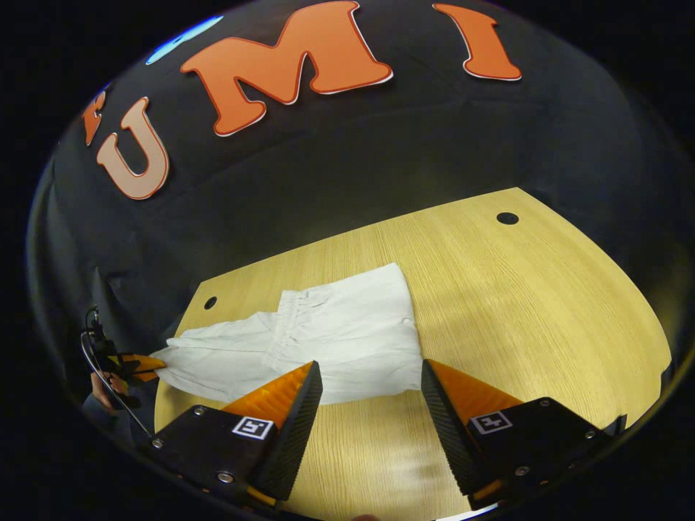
How far away does the spot at (x=389, y=283) sit from the point where this was shot, in millimetres?
Answer:
386 millimeters
Give the pixel coordinates of a light wooden table.
Answer:
(x=514, y=304)
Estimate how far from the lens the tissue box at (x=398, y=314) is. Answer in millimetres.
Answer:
not in this picture
